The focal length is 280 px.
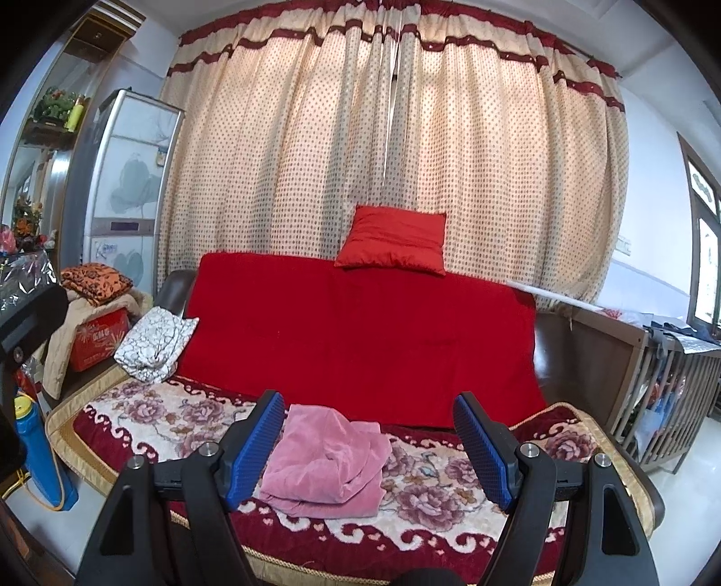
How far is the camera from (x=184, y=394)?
735mm

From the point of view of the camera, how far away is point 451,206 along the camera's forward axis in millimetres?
1132

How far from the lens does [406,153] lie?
111.0 cm

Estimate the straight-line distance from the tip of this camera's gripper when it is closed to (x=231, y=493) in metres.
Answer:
0.078

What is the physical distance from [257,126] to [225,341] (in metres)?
1.048

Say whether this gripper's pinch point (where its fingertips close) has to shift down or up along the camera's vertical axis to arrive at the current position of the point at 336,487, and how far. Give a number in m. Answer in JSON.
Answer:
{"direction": "down", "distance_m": 0.237}

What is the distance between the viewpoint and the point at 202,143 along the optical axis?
1.082 meters

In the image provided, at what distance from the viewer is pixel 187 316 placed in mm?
996

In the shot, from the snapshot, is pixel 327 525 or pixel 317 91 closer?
pixel 327 525

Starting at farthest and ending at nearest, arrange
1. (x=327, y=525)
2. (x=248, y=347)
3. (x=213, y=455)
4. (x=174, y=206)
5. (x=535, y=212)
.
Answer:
(x=174, y=206)
(x=535, y=212)
(x=248, y=347)
(x=327, y=525)
(x=213, y=455)

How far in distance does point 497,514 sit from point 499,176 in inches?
49.32

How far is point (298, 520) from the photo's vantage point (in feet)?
1.282

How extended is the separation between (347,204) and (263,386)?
0.843 m

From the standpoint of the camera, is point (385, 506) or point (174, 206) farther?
point (174, 206)

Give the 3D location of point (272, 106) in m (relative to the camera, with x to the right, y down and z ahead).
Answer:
(-0.467, -1.070, 1.046)

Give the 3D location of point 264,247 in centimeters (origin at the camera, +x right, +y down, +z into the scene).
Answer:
(-47.5, -33.1, 121.8)

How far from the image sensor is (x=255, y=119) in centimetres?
105.2

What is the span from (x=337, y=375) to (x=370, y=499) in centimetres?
46.7

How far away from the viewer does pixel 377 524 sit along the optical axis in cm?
40.3

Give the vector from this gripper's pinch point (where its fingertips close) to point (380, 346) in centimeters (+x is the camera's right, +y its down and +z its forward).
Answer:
(4.8, 5.9, 77.5)

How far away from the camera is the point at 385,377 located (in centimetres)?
85.9

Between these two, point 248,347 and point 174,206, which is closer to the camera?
point 248,347

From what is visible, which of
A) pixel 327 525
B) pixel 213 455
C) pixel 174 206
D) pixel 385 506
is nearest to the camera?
pixel 213 455

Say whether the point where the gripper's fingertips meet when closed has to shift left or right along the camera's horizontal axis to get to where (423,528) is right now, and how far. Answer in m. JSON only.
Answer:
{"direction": "right", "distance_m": 0.108}

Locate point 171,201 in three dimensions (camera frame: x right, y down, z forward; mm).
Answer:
(-1079, -647, 1162)

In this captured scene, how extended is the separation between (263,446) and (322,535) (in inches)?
16.98

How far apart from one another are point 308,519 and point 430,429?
48.5 centimetres
